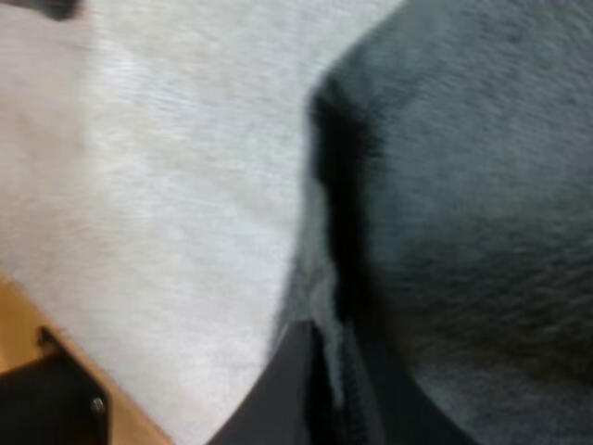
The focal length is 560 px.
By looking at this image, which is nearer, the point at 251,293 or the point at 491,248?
the point at 491,248

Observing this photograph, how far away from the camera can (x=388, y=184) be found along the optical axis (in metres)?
0.124

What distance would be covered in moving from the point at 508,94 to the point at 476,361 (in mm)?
56

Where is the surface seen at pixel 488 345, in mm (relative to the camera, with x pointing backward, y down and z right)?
(-119, 24, 39)

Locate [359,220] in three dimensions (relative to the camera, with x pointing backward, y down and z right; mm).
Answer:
(-132, -3, 13)

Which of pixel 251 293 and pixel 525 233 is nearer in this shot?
pixel 525 233

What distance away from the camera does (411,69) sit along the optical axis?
0.114 m

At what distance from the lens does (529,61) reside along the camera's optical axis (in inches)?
3.92

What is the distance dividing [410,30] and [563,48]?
1.17 inches

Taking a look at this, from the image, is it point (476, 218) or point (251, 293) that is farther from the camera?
point (251, 293)

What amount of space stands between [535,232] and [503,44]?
0.035 meters

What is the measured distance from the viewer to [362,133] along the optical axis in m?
0.125

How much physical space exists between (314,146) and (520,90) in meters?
0.051

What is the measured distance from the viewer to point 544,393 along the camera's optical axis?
4.55 inches

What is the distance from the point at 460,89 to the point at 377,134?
21mm

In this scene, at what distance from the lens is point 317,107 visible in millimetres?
132

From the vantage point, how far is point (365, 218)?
13.1 centimetres

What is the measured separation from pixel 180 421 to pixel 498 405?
187 mm

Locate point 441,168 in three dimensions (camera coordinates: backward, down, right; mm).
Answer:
(-115, -13, 28)

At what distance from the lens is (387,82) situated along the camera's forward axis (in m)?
0.118

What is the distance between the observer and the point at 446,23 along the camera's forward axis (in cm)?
10.8
